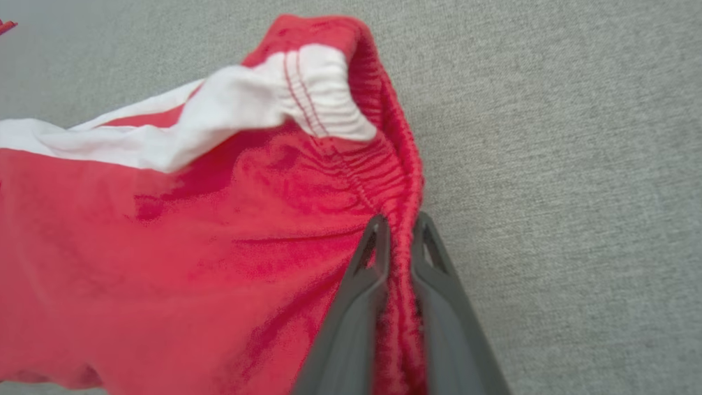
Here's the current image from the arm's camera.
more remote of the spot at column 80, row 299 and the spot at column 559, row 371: spot at column 80, row 299
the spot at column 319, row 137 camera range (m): 0.104
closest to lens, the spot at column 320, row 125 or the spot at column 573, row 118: spot at column 320, row 125
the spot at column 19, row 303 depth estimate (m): 0.193
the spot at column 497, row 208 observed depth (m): 0.123
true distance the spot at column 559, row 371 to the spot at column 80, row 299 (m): 0.197
